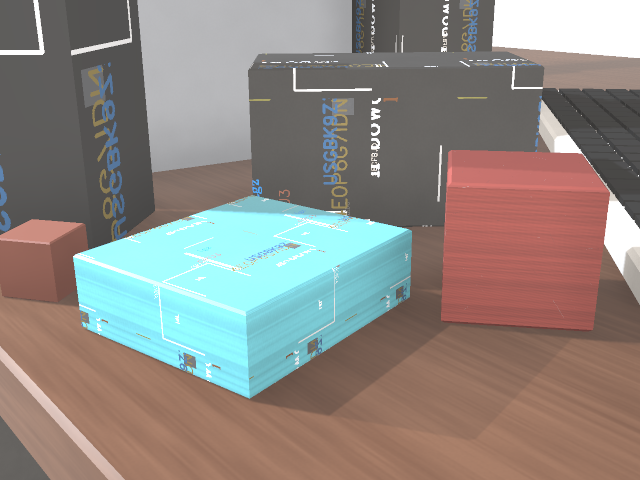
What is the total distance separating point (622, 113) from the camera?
1.725 ft

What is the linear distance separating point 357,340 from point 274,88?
133 millimetres

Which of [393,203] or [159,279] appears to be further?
[393,203]

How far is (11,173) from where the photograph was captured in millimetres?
304

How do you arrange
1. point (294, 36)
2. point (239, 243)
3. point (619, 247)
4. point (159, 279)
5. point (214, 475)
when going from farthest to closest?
point (294, 36)
point (619, 247)
point (239, 243)
point (159, 279)
point (214, 475)

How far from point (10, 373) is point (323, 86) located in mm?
173

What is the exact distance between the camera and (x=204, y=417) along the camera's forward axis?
0.201 metres

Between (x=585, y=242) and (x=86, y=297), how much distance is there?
16.0 centimetres

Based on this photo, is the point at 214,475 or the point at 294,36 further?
the point at 294,36

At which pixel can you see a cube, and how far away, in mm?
(41, 259), 266 mm

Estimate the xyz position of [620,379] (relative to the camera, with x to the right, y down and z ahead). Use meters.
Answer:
(0.087, 0.040, 0.218)

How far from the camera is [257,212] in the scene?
0.929 ft

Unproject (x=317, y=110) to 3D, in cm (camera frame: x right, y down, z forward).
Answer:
(-0.1, -5.7, 33.0)

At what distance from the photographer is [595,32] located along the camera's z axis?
2874 millimetres

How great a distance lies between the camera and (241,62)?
457 millimetres

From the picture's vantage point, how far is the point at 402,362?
22.8 cm

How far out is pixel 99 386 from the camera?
216 mm

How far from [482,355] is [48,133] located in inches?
7.33
